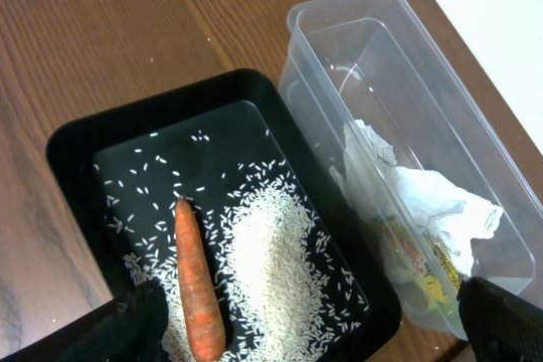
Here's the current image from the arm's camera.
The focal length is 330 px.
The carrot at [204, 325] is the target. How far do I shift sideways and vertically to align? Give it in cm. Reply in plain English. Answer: Move the gripper 7.8 cm to the left and 12.8 cm down.
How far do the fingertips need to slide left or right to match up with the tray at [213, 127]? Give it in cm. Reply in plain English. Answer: Roughly 9.5 cm to the left.
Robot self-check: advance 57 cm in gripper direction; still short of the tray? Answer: nope
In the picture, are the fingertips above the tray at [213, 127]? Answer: Nope.
